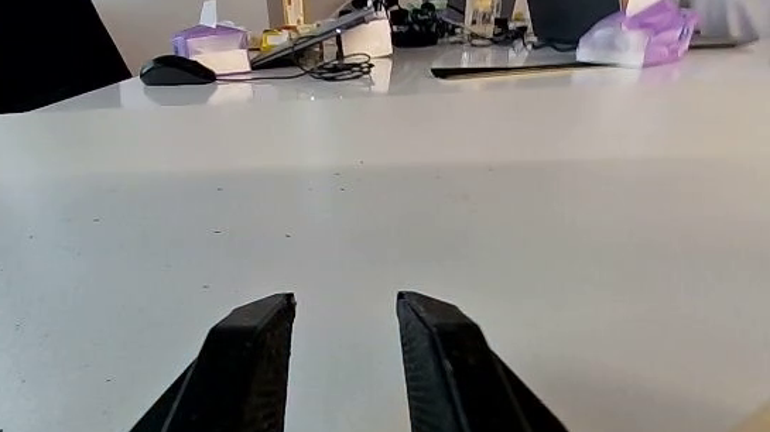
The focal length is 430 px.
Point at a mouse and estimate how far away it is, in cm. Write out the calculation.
Position in the image: (174, 72)
Edge pixels: (140, 70), (212, 70)
Apparent span = 212 − 140 = 72 px
Actual span ≈ 11.1 cm
Depth = focal length × actual span ÷ apparent span = 430 × 11.1 ÷ 72 = 66.3 cm
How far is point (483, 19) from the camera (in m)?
1.106
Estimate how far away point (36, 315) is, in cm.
16.8
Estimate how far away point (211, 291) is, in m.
0.175
